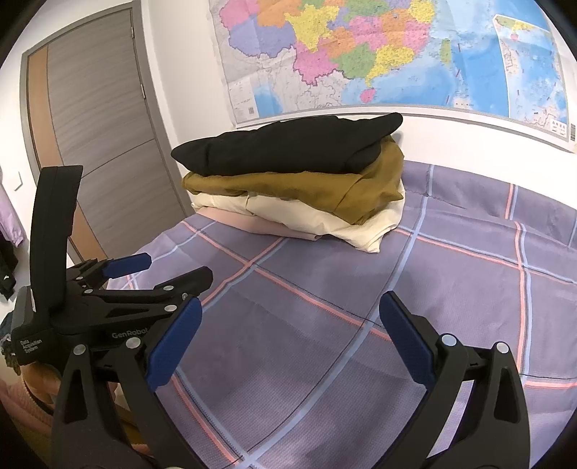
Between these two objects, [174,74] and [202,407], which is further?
[174,74]

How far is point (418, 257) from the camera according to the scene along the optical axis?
226 millimetres

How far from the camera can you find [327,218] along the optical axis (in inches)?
10.35

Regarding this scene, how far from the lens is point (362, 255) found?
0.834ft

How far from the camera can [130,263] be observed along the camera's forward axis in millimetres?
185

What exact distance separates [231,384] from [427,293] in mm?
200

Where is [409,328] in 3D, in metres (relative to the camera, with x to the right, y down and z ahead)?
(0.050, 0.040, 0.077)

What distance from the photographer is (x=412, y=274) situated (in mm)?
210

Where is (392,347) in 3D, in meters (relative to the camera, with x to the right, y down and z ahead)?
(0.085, 0.094, 0.151)

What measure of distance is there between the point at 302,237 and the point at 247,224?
0.10 meters

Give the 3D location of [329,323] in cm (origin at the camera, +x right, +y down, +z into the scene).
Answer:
(3.7, 8.3, 18.9)

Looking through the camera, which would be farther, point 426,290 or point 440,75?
point 440,75

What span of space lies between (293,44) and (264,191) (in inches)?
15.73

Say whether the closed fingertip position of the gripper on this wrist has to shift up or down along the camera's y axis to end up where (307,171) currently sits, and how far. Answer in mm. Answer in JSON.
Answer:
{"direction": "up", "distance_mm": 109}

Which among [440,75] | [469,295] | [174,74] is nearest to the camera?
[469,295]

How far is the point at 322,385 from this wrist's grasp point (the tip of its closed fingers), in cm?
8.4

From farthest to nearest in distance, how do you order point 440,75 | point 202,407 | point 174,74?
point 174,74 → point 440,75 → point 202,407

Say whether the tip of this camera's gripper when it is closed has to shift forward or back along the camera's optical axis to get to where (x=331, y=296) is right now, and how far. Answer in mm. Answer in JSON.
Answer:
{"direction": "forward", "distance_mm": 86}

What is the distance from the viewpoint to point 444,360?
2.15 inches

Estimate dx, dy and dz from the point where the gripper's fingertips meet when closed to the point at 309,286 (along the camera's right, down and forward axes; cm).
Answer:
(2.1, 2.1, 10.4)

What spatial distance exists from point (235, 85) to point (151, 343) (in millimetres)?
756

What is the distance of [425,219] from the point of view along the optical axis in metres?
0.28

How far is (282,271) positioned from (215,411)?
17.5cm

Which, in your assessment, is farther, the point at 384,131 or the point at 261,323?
the point at 384,131

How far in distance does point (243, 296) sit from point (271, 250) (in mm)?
85

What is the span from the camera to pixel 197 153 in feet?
1.21

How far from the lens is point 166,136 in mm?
1193
